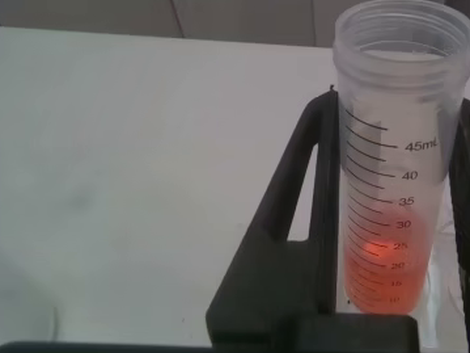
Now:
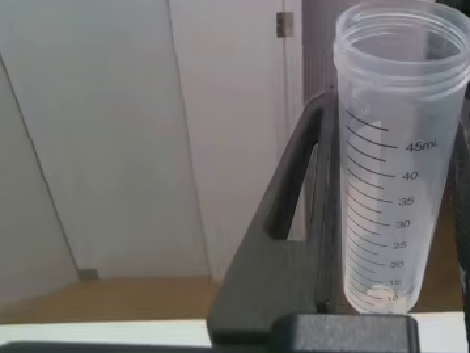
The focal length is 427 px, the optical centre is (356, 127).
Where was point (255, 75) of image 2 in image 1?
out of view
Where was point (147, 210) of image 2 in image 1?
[262, 24]
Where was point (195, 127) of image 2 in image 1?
out of view
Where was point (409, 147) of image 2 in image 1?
moved
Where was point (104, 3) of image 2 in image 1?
out of view
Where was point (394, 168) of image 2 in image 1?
moved
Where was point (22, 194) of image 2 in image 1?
out of view
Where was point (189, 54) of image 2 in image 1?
out of view
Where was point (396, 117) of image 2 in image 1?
moved
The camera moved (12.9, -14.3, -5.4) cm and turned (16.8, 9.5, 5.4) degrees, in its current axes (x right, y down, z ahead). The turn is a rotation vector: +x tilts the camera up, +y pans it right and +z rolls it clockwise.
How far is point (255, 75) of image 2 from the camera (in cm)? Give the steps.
In image 1: out of view, so can't triangulate
Depth ≈ 80.5 cm
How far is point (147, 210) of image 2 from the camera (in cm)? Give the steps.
In image 1: (262, 24)
Lens distortion: small
Corrected for the turn = (262, 24) rotated by (-16.8, -9.5, -5.4) degrees = (183, 162)
Parallax in y = 162 - 210 = -48 px
Pixels from centre = 162 - 127 = 35 px
Depth = (focal length * move down - pixels from centre * move ahead) / parallax = (427 * (-14.3) - 35 * (-5.4)) / (-48) = (-6106.1 - (-189)) / (-48) = -5917.1 / (-48) = 123.3 cm
